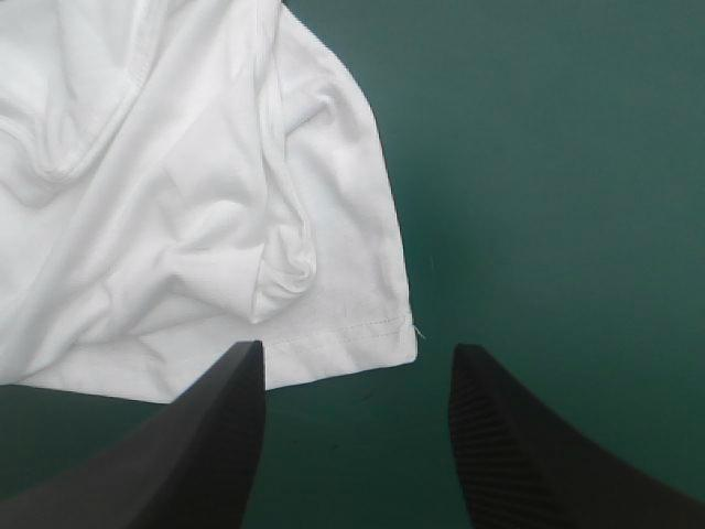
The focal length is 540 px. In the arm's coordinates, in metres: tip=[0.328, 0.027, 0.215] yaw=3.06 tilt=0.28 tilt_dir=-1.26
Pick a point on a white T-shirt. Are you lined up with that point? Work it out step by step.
White T-shirt: pixel (196, 204)
Spot straight below the gripper: (385, 279)
Offset right in the image ≈ -0.085 m
Offset up in the image ≈ 0.033 m
Image right, in the arm's axes = (cos(yaw), sin(yaw)) = (cos(3.06), sin(3.06)) = (-0.997, 0.082)
Image up, in the arm's axes = (-sin(yaw), cos(yaw)) = (-0.082, -0.997)
Move = offset right · image right + offset up · image up = -0.085 · (-0.997, 0.082) + 0.033 · (-0.082, -0.997) = (0.082, -0.040) m
Target = tip + move = (0.328, 0.027) + (0.082, -0.040) = (0.410, -0.013) m
Length of the move = √(0.082² + (-0.040)²) = 0.091 m
Lined up (within 0.02 m)? 0.091 ≥ 0.02, so no
